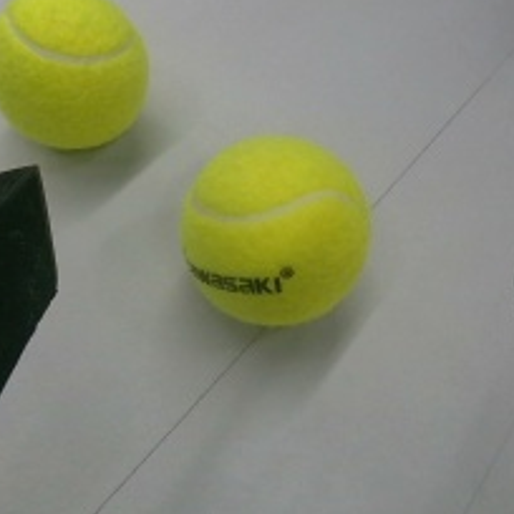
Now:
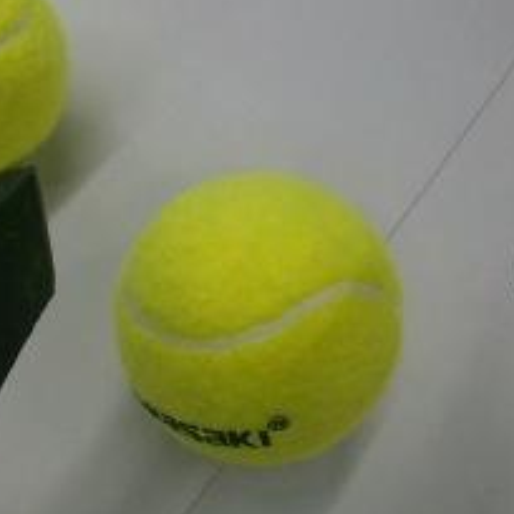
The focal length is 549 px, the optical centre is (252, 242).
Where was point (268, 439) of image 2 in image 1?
[280, 286]
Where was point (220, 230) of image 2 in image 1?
[255, 156]
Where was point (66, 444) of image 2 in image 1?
[135, 327]
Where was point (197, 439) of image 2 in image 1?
[234, 290]
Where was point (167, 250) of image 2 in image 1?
[222, 168]
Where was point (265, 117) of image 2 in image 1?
[283, 125]
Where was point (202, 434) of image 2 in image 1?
[238, 284]
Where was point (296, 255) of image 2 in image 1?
[301, 170]
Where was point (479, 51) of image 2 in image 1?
[443, 89]
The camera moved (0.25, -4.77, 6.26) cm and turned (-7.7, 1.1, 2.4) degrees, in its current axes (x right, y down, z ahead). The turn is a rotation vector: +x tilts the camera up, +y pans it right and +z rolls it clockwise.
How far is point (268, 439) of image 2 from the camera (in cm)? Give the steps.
In image 1: (280, 286)
Lens distortion: small
With the camera's turn undone = (280, 286) rotated by (7.7, -1.1, -2.4) degrees = (270, 211)
Shift in y = 211 - 439 = -228 px
Pixels from centre = 211 - 242 = -31 px
Depth = (focal length · move down - pixels from centre · move ahead) / shift = (549 · (-4.77) - (-31) · 6.26) / (-228) = (-2618.73 - (-194.06)) / (-228) = -2424.67 / (-228) = 10.6 cm
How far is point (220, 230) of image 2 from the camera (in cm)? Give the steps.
In image 1: (255, 156)
Lens distortion: small
With the camera's turn undone = (255, 156) rotated by (7.7, -1.1, -2.4) degrees = (239, 78)
Shift in y = 78 - 230 = -152 px
Pixels from centre = 78 - 242 = -164 px
Depth = (focal length · move down - pixels from centre · move ahead) / shift = (549 · (-4.77) - (-164) · 6.26) / (-152) = (-2618.73 - (-1026.64)) / (-152) = -1592.09 / (-152) = 10.5 cm
